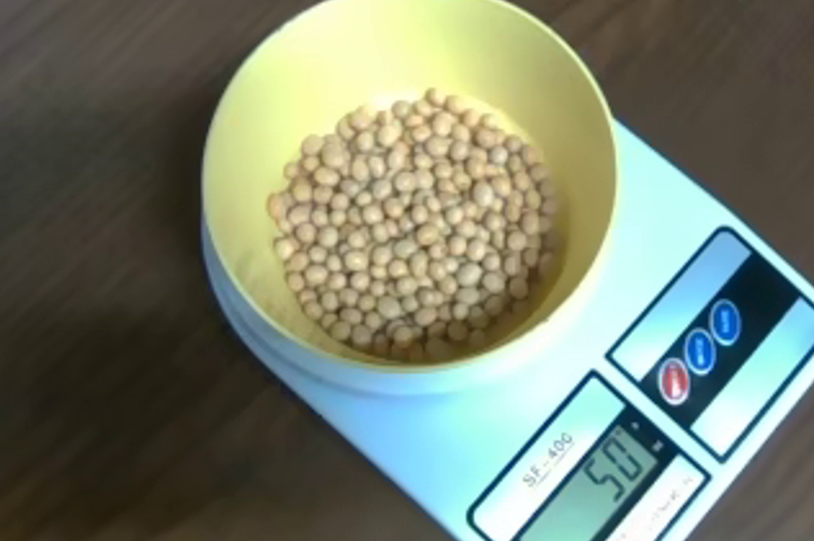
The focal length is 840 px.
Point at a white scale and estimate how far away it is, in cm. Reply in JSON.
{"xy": [570, 462], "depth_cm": 28.5}
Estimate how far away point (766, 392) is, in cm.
29.6
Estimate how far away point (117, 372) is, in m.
0.307
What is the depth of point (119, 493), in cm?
29.7
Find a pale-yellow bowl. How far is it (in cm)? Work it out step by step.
Location: (392, 39)
Edges: (211, 137), (612, 217)
Apparent span = √((612 - 211)² + (217 - 137)²) = 409 px
Real span ≈ 12.0 cm
Distance = focal length · real span / apparent span = 840 · 12.0 / 409 = 24.6 cm
